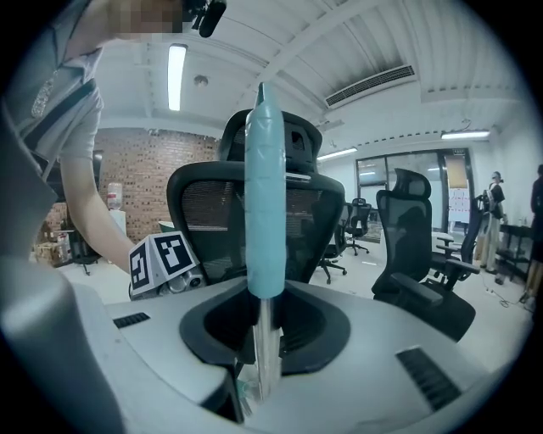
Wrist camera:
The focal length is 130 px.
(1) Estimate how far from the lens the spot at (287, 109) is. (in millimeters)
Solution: 2078
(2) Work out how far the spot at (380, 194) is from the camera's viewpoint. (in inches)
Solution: 22.6
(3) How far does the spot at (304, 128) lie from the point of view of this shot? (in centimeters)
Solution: 27.7
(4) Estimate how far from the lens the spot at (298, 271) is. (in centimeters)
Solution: 45.5
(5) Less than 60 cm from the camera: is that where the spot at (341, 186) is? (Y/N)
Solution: Y
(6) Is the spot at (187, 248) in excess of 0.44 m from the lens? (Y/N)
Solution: N
